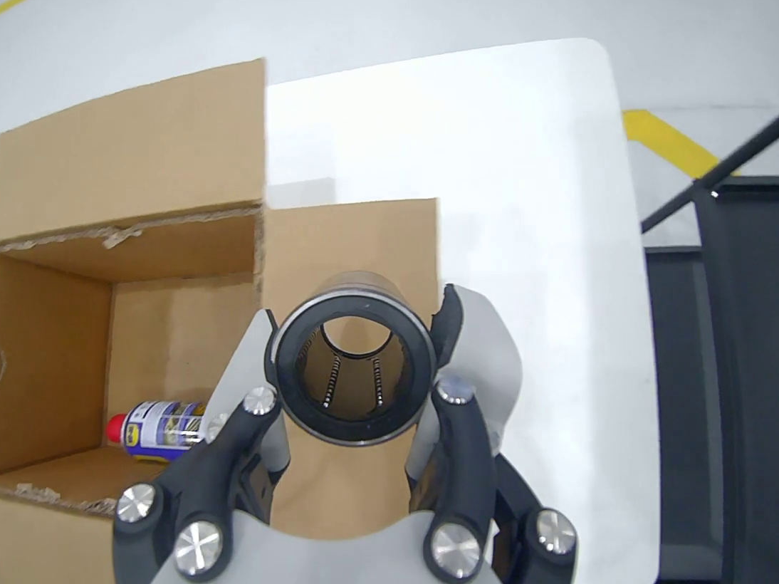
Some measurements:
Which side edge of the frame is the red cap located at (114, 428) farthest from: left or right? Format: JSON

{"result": "right"}

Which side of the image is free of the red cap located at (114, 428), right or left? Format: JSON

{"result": "right"}

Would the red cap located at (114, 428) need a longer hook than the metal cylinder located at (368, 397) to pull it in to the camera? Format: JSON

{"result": "yes"}

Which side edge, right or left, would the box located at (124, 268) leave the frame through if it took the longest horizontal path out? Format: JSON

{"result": "right"}

